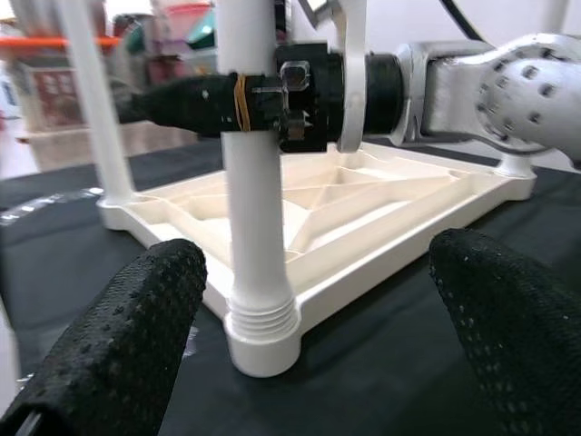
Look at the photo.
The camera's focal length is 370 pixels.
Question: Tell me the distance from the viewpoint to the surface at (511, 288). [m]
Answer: 0.070

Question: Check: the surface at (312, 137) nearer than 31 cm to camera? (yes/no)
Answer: yes

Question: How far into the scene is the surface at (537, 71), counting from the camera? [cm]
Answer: 17.7

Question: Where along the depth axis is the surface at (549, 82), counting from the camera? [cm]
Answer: 17.4

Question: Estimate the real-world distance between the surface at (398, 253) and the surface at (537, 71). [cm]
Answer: 19.0

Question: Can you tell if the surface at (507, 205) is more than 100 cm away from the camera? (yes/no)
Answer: no

